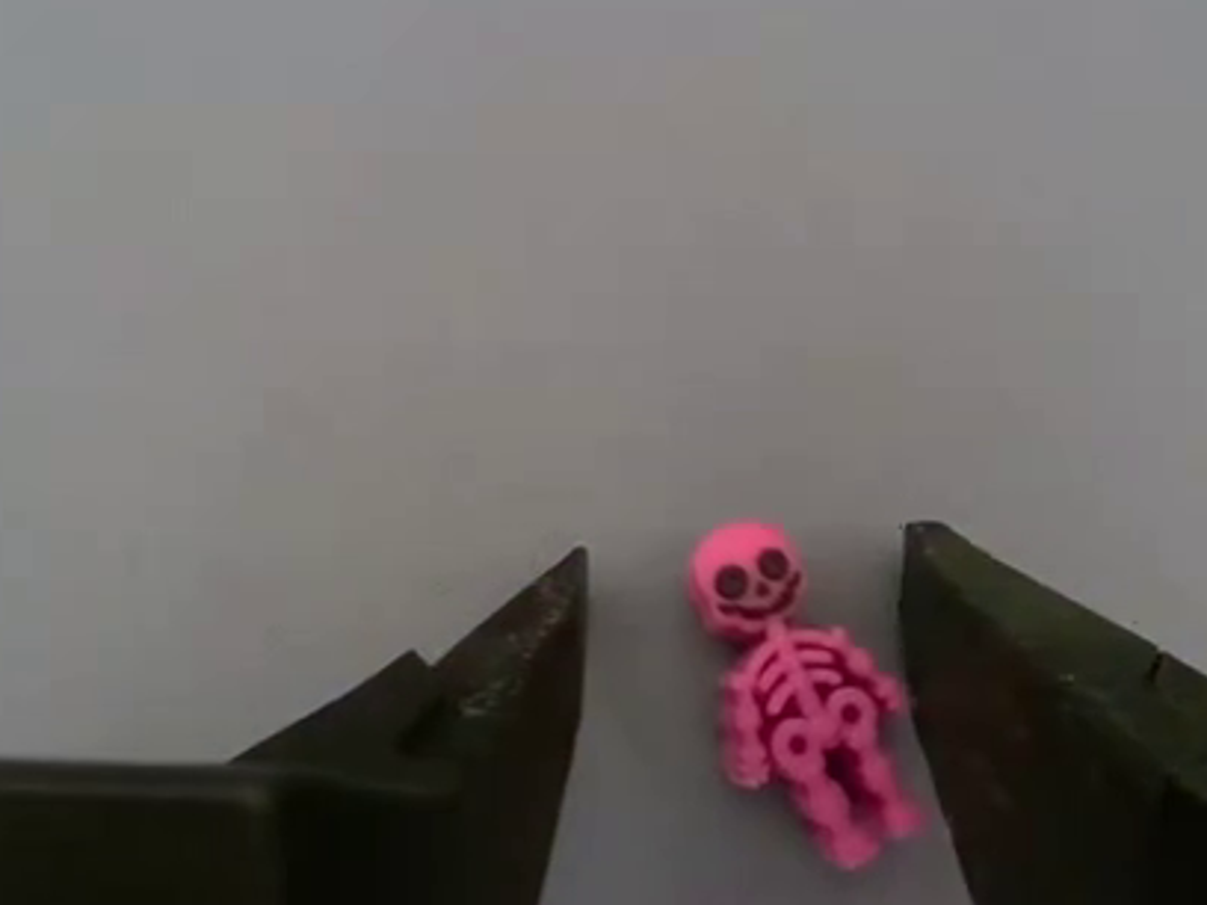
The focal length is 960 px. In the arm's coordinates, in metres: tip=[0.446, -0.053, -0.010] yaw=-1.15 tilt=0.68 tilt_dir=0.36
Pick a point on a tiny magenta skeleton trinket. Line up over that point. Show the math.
Tiny magenta skeleton trinket: pixel (791, 696)
Going straight down, the gripper lands at: (715, 575)
Gap right in the picture ≈ 0.006 m
Gap up in the picture ≈ -0.014 m
Picture right, in the arm's axes = (cos(yaw), sin(yaw)) = (cos(-1.15), sin(-1.15)) = (0.408, -0.913)
Picture up, in the arm's axes = (-sin(yaw), cos(yaw)) = (0.913, 0.408)
Move = gap right × picture right + gap up × picture up = 0.006 × (0.408, -0.913) + (-0.014) × (0.913, 0.408) = (-0.010, -0.011) m
Goal = tip + move = (0.446, -0.053) + (-0.010, -0.011) = (0.436, -0.064) m
Distance to move = √((-0.010)² + (-0.011)²) = 0.015 m
Already lined up (within 0.02 m)? 0.015 < 0.02, so yes
